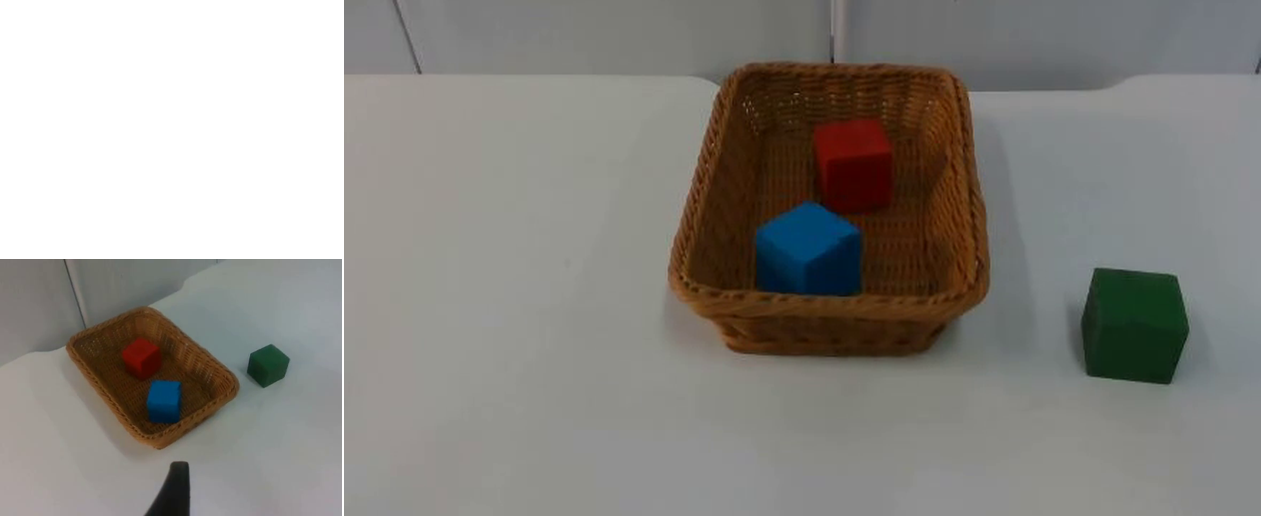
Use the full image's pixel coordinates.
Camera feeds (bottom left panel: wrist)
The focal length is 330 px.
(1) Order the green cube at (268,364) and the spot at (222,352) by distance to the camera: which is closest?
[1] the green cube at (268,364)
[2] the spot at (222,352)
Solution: [1] the green cube at (268,364)
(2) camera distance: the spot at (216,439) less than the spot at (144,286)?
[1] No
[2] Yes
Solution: [2] Yes
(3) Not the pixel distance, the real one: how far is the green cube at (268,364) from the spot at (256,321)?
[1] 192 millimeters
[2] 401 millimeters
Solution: [1] 192 millimeters
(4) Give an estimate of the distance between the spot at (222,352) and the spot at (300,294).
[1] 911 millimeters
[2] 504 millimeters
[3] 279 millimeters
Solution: [3] 279 millimeters
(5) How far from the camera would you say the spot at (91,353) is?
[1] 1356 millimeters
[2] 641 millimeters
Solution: [2] 641 millimeters
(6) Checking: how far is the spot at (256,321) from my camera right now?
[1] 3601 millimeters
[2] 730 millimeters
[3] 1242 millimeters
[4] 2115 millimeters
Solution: [2] 730 millimeters
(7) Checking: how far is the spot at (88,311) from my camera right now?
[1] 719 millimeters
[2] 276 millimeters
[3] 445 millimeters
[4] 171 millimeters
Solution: [1] 719 millimeters
